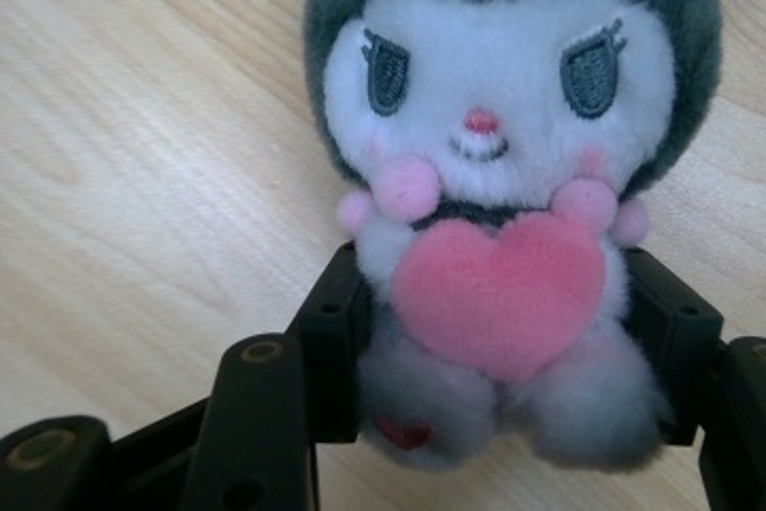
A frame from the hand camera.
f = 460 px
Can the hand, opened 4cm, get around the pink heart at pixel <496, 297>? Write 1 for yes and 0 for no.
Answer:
1
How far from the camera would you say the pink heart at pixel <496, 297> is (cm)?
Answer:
6cm.
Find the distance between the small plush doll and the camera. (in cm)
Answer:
6cm.
